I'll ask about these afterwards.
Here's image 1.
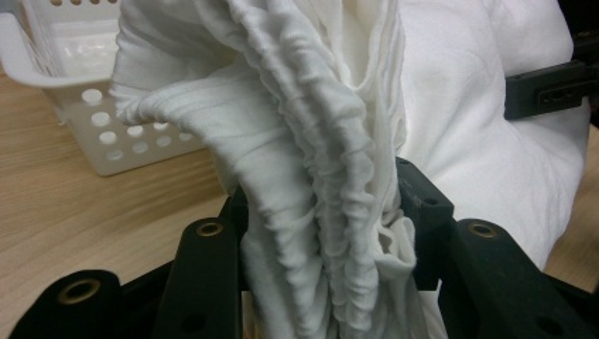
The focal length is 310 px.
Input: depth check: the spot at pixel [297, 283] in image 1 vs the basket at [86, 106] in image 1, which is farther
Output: basket at [86, 106] in image 1
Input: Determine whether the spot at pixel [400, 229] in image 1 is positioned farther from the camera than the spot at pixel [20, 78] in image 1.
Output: No.
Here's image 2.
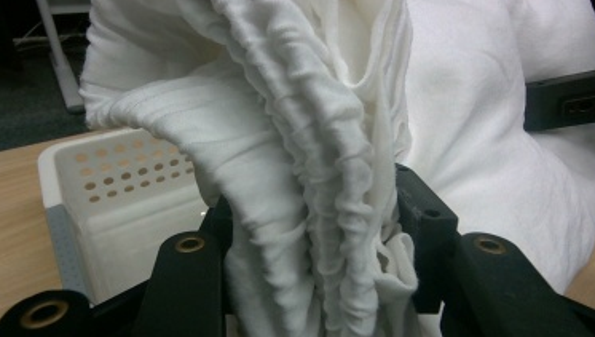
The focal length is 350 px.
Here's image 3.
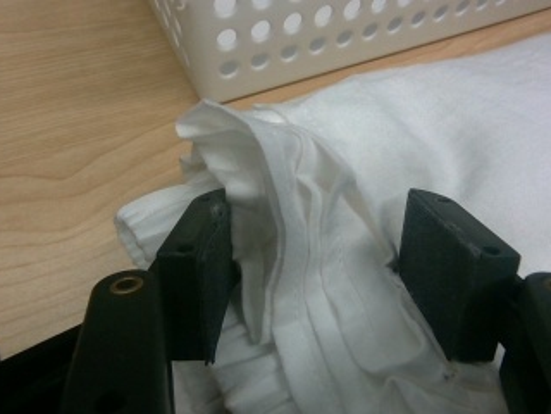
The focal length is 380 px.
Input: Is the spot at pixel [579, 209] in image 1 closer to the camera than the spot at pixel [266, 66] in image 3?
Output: No.
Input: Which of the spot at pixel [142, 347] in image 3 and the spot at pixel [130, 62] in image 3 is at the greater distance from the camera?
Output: spot at pixel [130, 62] in image 3
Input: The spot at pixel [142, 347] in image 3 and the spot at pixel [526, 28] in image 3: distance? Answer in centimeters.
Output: 28.2
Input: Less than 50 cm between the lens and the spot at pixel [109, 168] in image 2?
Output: Yes.
